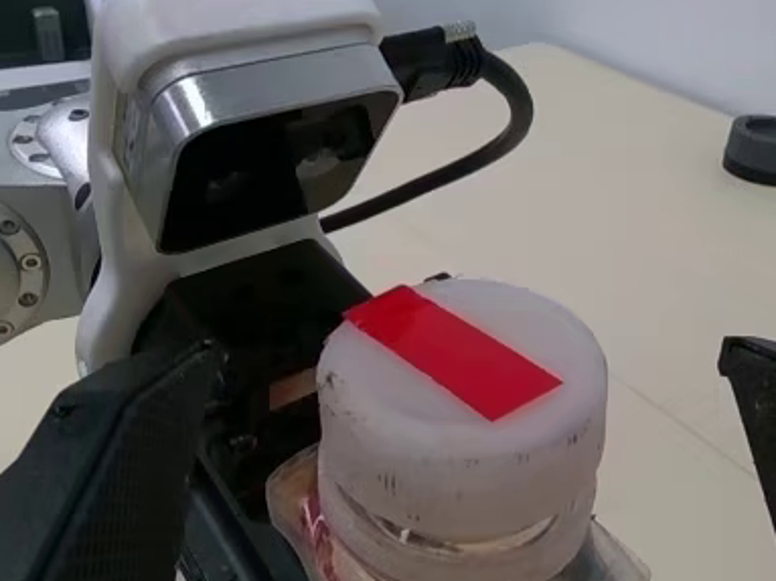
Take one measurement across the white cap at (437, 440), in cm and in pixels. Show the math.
True size ≈ 3.8 cm
Edges: (323, 440), (602, 440)
Size in pixels = 602 - 323 = 279 px
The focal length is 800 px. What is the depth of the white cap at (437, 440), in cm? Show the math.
Distance from the camera = focal length * true size / size in pixels = 800 * 3.8 / 279 = 10.9 cm
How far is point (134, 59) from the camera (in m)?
0.126
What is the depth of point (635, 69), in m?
0.830
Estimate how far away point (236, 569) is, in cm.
13.3
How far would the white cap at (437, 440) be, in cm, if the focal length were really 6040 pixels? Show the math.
Distance from the camera = focal length * true size / size in pixels = 6040 * 3.8 / 279 = 82.3 cm
